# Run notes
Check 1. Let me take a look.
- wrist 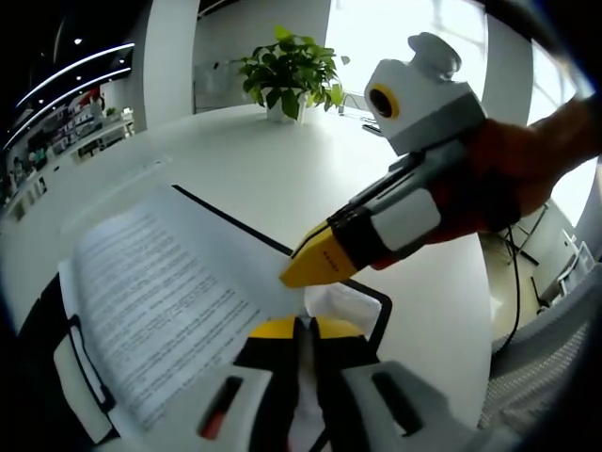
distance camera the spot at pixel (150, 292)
Around 4.5in.
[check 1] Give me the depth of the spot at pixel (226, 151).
Around 14.4in.
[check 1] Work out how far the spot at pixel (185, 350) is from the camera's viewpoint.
Around 3.5in.
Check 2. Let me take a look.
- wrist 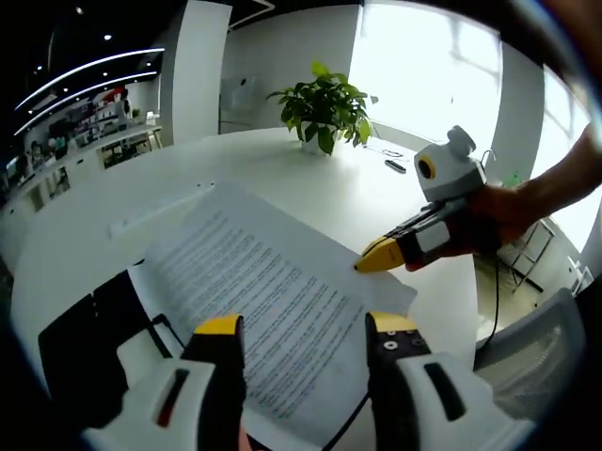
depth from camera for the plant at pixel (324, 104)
Around 23.2in.
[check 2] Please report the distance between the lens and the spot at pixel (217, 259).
Around 9.0in.
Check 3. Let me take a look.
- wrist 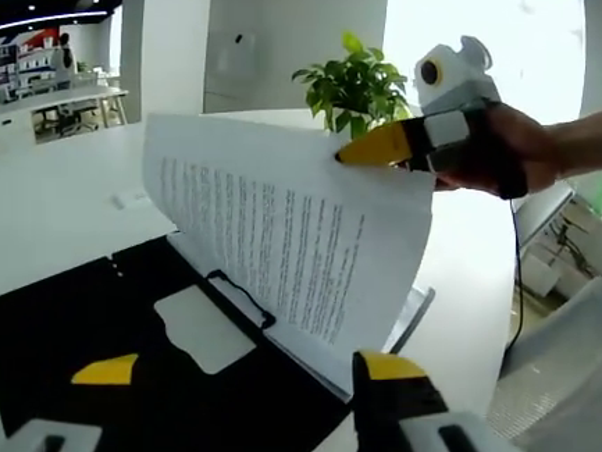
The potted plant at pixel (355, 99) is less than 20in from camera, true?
No.
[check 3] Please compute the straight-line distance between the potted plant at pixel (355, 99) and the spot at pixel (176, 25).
Around 93.9in.
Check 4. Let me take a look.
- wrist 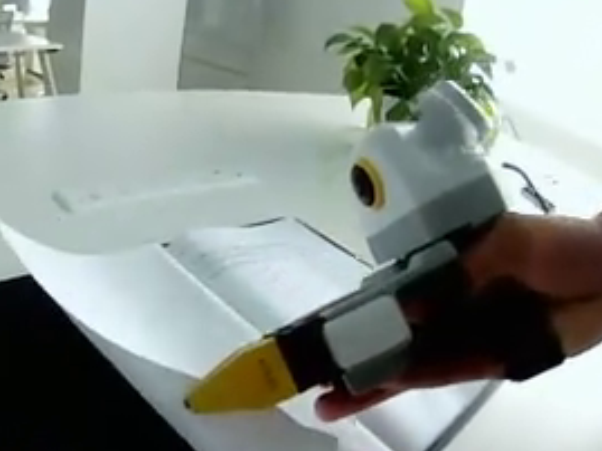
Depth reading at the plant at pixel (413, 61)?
Around 35.3in.
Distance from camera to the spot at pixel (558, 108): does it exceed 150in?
No.
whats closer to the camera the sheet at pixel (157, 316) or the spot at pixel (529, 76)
The sheet at pixel (157, 316).
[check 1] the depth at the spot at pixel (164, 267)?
Around 5.3in.
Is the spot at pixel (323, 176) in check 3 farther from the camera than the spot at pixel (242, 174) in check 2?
No.
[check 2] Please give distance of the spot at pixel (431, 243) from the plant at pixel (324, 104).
Around 24.2in.
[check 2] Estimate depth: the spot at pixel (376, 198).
Around 18.3in.
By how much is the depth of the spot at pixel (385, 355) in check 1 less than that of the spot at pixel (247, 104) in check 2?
97.8in.
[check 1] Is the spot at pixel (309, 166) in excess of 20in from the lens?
No.
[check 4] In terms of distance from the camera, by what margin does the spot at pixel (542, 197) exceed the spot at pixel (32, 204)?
Around 20.6in.
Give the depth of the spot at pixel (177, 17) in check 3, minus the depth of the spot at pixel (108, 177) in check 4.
58.4in.
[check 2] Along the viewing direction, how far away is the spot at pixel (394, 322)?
Around 3.5in.
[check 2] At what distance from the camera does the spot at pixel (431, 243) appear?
Around 6.0in.
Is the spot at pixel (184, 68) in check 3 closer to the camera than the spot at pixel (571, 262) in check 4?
No.
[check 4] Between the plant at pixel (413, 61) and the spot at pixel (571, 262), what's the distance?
Around 31.1in.
